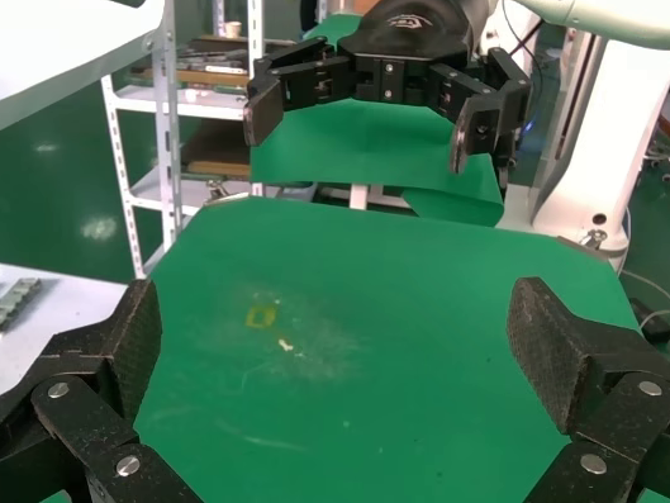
From the viewpoint of this photo, point (x=232, y=294) is 26 in away.
Along the camera's viewing axis, point (x=174, y=370) is 21 in out.
From the lens, point (x=20, y=223) is about 88 in away.
The distance between the lens and point (x=66, y=50) is 20 in.
Measured point to point, point (x=174, y=370) and point (x=20, y=223) are 82 in apart.
